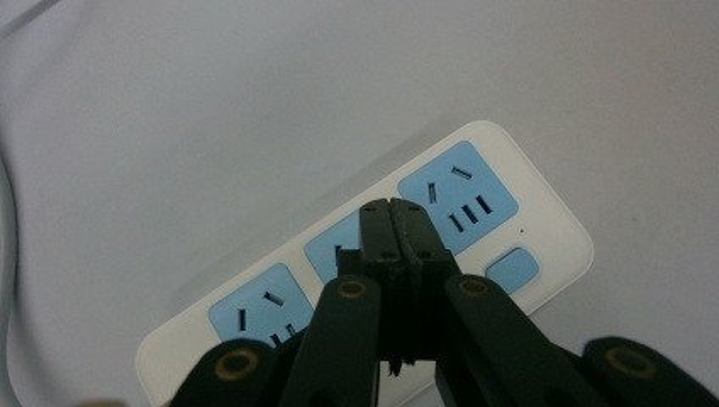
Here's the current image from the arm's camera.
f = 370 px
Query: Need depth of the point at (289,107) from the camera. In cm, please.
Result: Around 18.1cm.
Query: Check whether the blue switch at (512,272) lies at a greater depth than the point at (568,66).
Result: No.
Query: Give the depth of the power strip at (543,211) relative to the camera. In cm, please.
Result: About 13.6cm from the camera.
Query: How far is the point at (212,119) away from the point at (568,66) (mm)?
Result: Just about 178mm.
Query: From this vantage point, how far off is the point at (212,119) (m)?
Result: Approximately 0.181m.
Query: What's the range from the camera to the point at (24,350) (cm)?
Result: It's roughly 16.2cm from the lens.
